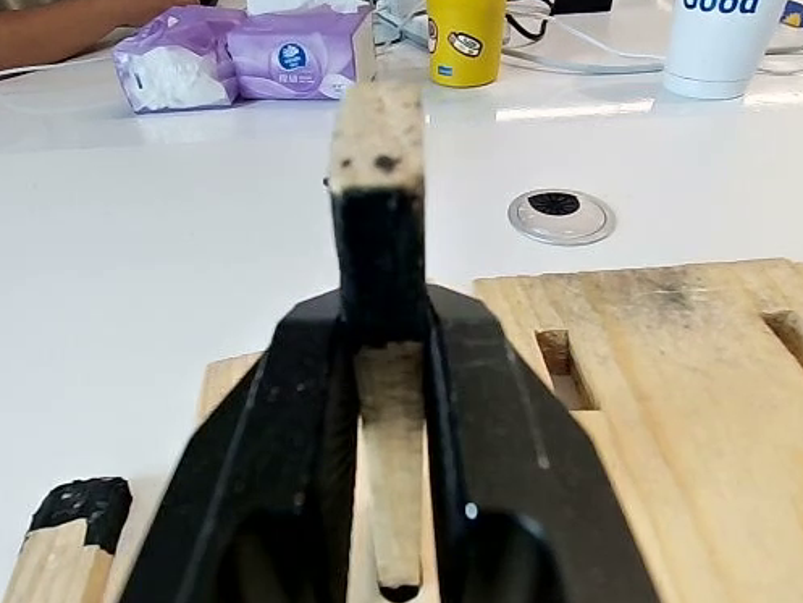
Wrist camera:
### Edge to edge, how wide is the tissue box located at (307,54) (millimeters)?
around 74 millimetres

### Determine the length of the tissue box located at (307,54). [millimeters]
around 134 millimetres

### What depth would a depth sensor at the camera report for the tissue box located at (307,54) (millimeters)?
around 437 millimetres

